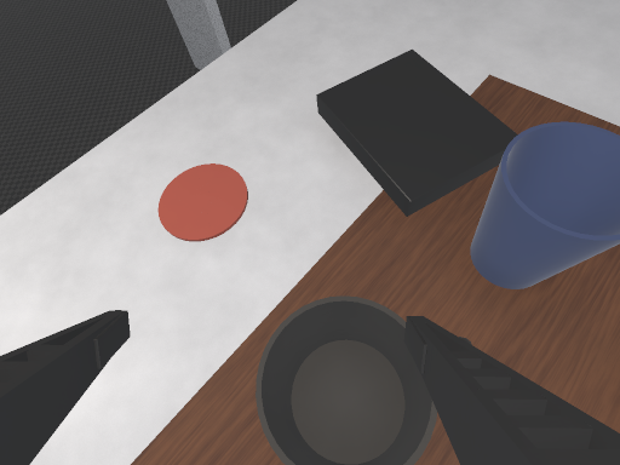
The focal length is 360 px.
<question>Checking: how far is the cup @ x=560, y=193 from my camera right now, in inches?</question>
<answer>10.6 in</answer>
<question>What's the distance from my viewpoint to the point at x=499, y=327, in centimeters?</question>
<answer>28.2 cm</answer>
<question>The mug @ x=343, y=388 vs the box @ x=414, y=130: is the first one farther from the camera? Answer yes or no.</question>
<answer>No</answer>
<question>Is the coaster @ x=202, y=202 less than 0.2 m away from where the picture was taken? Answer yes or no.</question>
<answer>No</answer>
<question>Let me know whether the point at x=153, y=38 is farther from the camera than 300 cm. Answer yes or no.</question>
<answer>No</answer>
